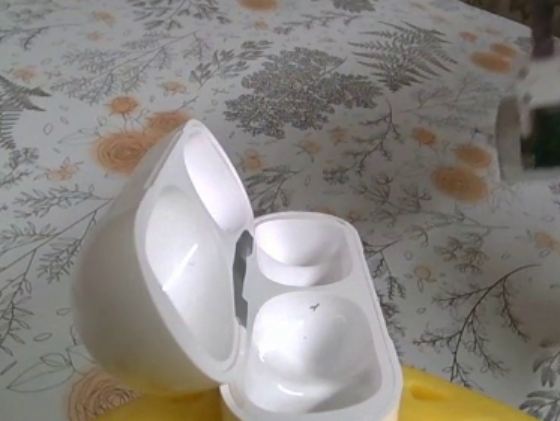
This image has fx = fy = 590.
The image puts the point at x=213, y=72 at a depth of forty-seven centimetres.
Between the point at x=69, y=361 and the point at x=218, y=316, the one lying at greater depth is the point at x=69, y=361.
From the look of it, the point at x=461, y=403 is seven centimetres from the camera.
Comparing the point at x=20, y=266 and the point at x=488, y=185, the smaller distance from the camera belongs to the point at x=20, y=266.
Measured in 3D, the distance from the point at x=461, y=403 to the point at x=511, y=125 is sixteen centimetres.
The point at x=511, y=125 has a depth from the camera of twenty-one centimetres.
